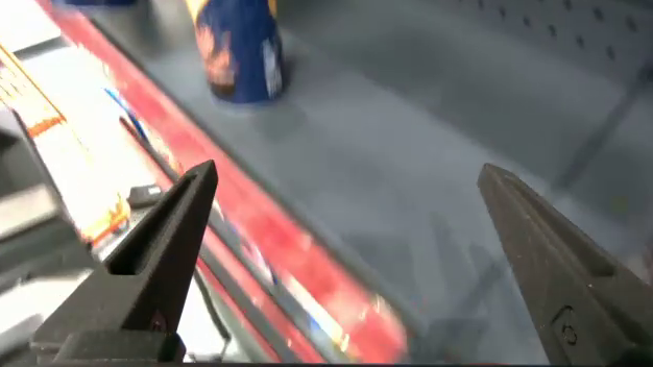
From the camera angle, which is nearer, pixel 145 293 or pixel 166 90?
pixel 145 293

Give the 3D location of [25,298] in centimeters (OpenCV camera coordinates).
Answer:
(-28.5, 10.9, 32.0)

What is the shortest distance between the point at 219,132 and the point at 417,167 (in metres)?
0.154

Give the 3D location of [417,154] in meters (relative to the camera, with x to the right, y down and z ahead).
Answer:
(0.068, -0.021, 0.253)

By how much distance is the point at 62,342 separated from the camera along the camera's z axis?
0.198 feet

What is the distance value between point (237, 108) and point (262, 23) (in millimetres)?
76

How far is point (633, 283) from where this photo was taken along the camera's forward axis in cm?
7.3

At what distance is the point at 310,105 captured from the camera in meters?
0.284

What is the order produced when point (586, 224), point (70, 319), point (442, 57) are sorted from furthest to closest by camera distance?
point (442, 57) → point (586, 224) → point (70, 319)

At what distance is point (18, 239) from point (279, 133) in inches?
12.39

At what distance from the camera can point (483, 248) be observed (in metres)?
0.206

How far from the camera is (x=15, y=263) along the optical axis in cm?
34.8

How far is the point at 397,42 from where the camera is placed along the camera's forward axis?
33.6 cm

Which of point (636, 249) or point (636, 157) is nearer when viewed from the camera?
point (636, 249)

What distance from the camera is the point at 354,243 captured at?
21.0 centimetres

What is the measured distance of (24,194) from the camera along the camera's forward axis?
382 mm

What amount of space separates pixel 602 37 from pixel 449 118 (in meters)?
0.158
